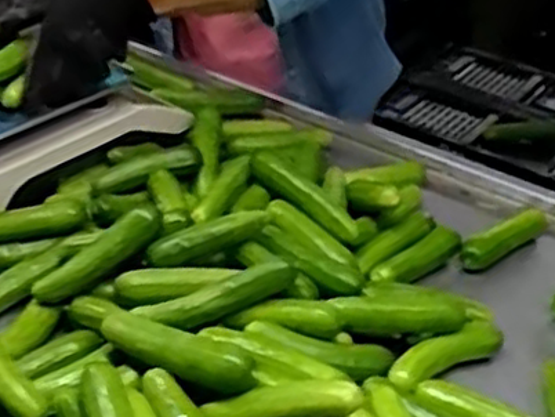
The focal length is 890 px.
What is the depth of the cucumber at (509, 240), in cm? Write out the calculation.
Edge pixels: (460, 263), (546, 216)
Real size ≈ 10.1 cm
Size in the image = √((546 − 460)² + (263 − 216)²) = 98 px
Distance from the camera = focal length × real size / size in the image = 890 × 10.1 / 98 = 91.7 cm
